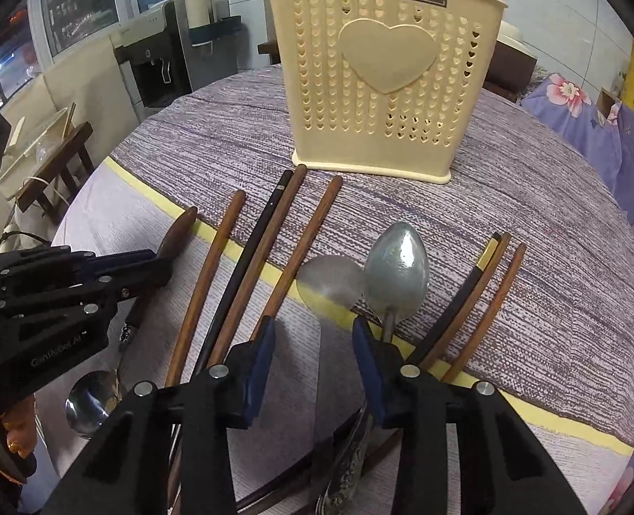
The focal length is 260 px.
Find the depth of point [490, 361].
The depth is 111 mm.
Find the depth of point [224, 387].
The depth is 69 mm.
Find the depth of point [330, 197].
The depth is 175 mm.
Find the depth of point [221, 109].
The depth is 280 mm.
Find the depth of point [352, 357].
The depth is 119 mm.
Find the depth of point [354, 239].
The depth is 158 mm.
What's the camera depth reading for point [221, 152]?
Roughly 222 mm from the viewpoint.
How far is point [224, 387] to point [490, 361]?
Roughly 132 mm.
